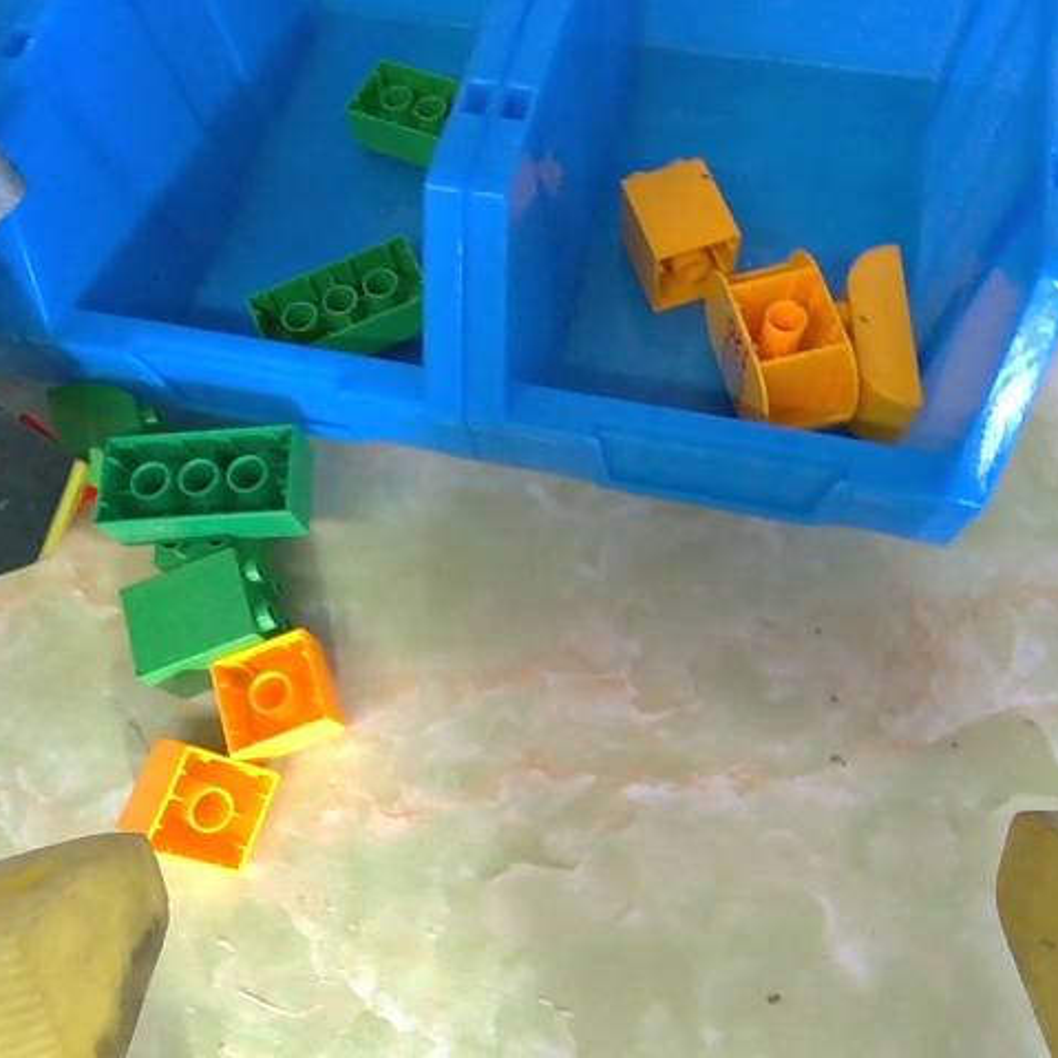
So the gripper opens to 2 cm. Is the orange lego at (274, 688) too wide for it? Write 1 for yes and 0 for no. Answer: 1
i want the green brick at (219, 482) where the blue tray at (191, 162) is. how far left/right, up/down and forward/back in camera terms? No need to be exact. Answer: 4 cm to the left, then 13 cm up, then 6 cm forward
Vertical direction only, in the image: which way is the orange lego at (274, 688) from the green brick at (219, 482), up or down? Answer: down
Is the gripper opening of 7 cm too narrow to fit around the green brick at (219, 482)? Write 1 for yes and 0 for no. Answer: 0
